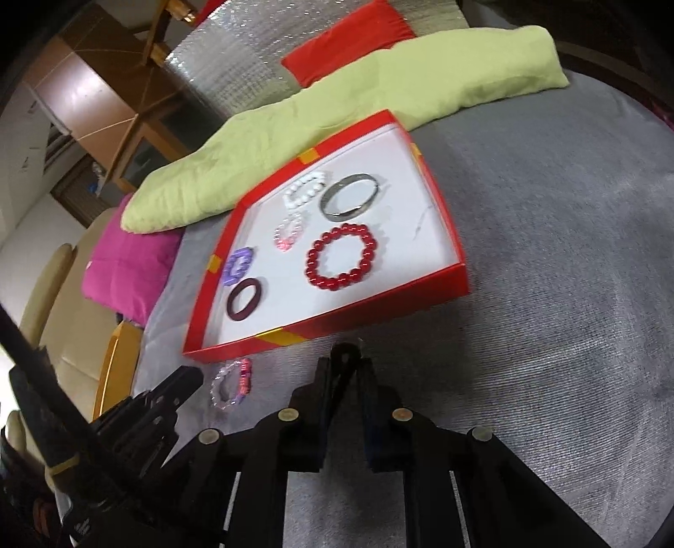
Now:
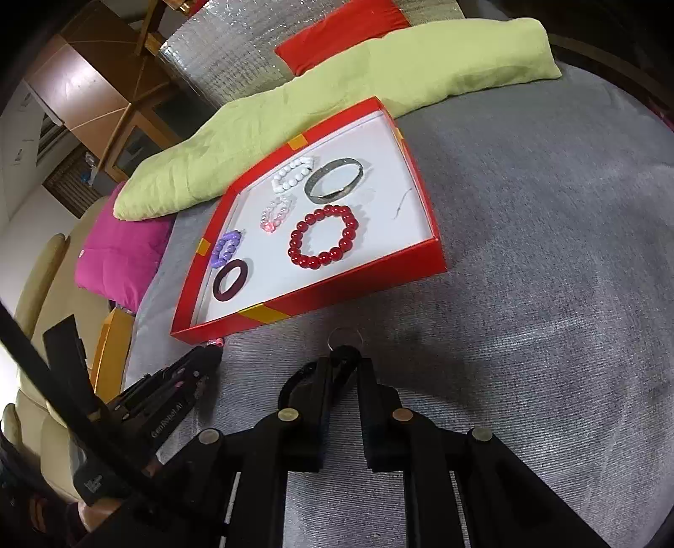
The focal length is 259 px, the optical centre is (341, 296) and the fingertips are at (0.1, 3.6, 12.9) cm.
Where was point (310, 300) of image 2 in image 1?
[331, 325]
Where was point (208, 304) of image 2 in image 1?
[221, 323]
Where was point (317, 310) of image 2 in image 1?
[337, 334]
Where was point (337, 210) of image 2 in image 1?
[355, 229]
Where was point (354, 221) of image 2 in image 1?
[373, 240]
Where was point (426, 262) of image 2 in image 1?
[452, 286]
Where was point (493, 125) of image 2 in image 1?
[507, 138]
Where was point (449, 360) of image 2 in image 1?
[474, 385]
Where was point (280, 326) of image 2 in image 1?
[298, 349]
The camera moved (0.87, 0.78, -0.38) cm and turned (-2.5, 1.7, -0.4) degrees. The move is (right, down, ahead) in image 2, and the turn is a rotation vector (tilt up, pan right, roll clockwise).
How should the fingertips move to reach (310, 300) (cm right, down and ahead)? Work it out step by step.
Match in image 1: (331, 325)
Lens distortion: too large to triangulate
Depth ≈ 16.4 cm
Right of the camera = (x - centre x) × depth / focal length = (310 - 341) × 16.4 / 259 = -2.0 cm
Down from the camera = (y - centre y) × depth / focal length = (300 - 296) × 16.4 / 259 = 0.3 cm
From the fingertips = (right, down, depth) - fingertips = (-2.0, 0.3, 16.4) - (0.1, 3.6, 12.9) = (-2.1, -3.3, 3.5) cm
Between the fingers? no
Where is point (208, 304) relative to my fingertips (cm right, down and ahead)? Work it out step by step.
Match in image 1: (221, 323)
Lens distortion: small
Without the rotation = (221, 323) rotated by (2.5, -1.7, 0.4) degrees = (212, 311)
Parallax in y = 311 - 304 = 7 px, too small to triangulate
Depth ≈ 26.0 cm
Right of the camera ≈ -14.8 cm
Down from the camera ≈ 0.9 cm
From the fingertips = (right, down, depth) - fingertips = (-14.8, 0.9, 26.0) - (0.1, 3.6, 12.9) = (-14.9, -2.7, 13.1) cm
Between the fingers? no
